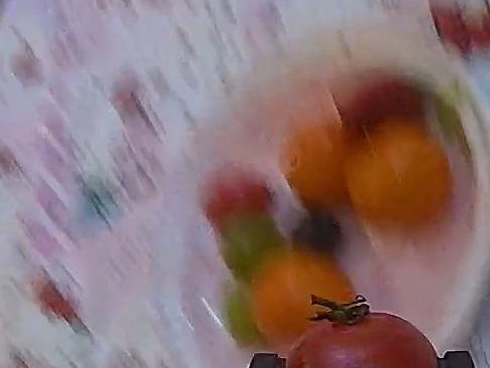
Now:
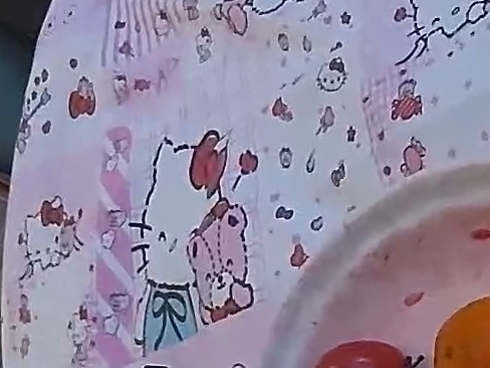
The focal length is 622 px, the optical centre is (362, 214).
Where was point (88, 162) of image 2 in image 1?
[32, 112]
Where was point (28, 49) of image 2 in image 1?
out of view
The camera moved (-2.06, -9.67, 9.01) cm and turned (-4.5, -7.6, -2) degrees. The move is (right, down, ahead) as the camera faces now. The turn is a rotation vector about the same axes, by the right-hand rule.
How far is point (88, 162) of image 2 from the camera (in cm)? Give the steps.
In image 1: (32, 112)
Lens distortion: too large to triangulate
Estimated depth ≈ 40.6 cm
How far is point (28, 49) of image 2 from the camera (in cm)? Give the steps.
In image 1: out of view, so can't triangulate
Estimated depth ≈ 53.3 cm
